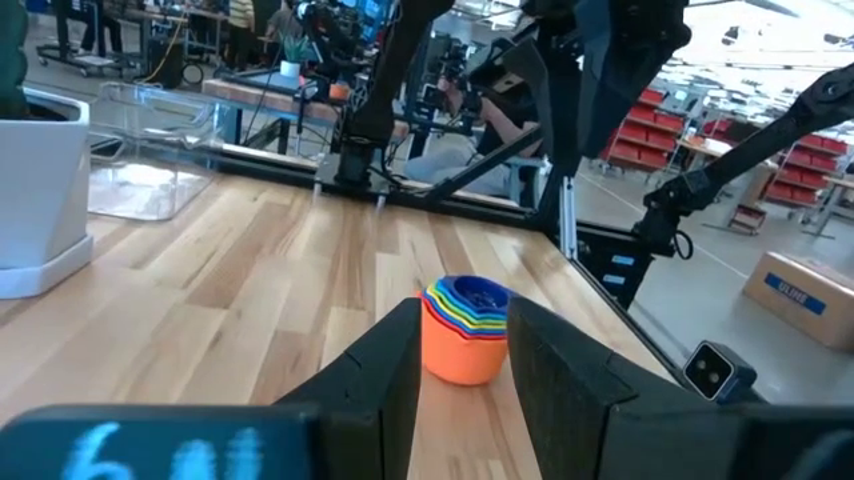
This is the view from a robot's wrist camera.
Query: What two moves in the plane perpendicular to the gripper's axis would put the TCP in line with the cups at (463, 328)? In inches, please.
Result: right: 0.6 inches; down: 4.8 inches
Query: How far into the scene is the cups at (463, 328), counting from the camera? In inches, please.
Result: 13.2 inches
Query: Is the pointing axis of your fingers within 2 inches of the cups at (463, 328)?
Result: no
